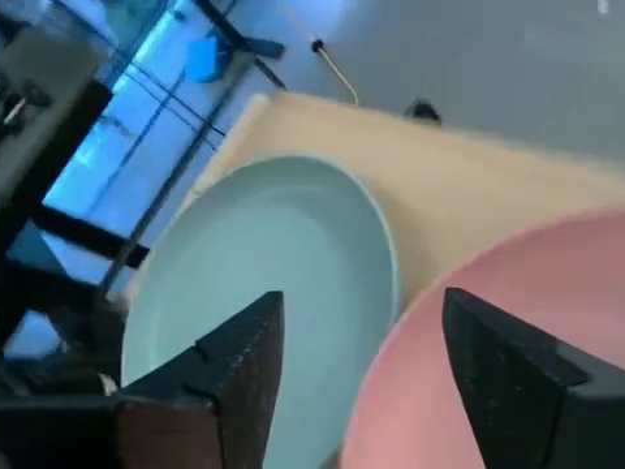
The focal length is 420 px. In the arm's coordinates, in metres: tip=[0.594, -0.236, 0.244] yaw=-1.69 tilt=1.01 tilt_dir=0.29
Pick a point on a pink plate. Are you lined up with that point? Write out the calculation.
Pink plate: pixel (577, 325)
Spot straight below the gripper: (464, 369)
Offset right in the image ≈ 0.045 m
Offset up in the image ≈ 0.006 m
Image right, in the arm's axes = (cos(yaw), sin(yaw)) = (cos(-1.69), sin(-1.69)) = (-0.119, -0.993)
Image up, in the arm's axes = (-sin(yaw), cos(yaw)) = (0.993, -0.119)
Move = offset right × image right + offset up × image up = 0.045 × (-0.119, -0.993) + 0.006 × (0.993, -0.119) = (0.001, -0.045) m
Target = tip + move = (0.594, -0.236) + (0.001, -0.045) = (0.595, -0.281) m
Distance to move = √(0.001² + (-0.045)²) = 0.045 m
Lined up (within 0.02 m)? 0.045 ≥ 0.02, so no
